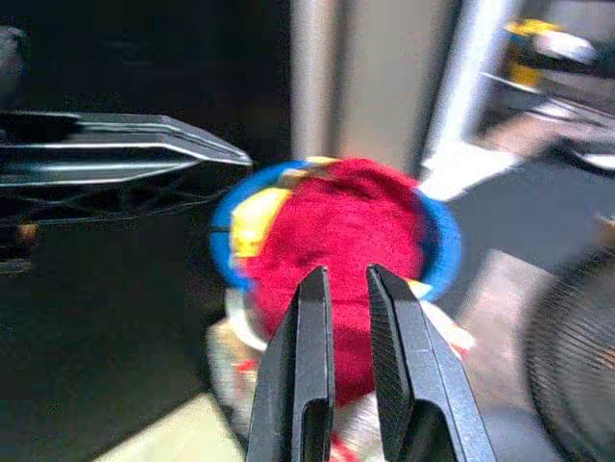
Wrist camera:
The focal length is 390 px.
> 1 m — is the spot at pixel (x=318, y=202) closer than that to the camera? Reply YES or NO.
YES
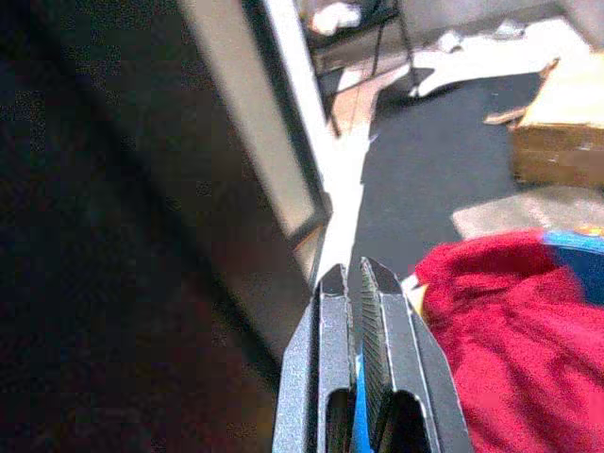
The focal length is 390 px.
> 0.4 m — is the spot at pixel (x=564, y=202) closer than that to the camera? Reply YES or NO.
NO
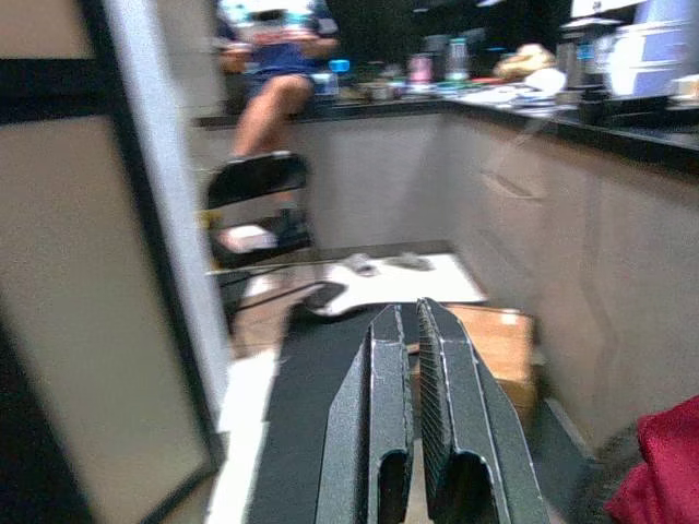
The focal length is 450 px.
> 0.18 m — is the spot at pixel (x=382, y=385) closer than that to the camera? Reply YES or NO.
YES
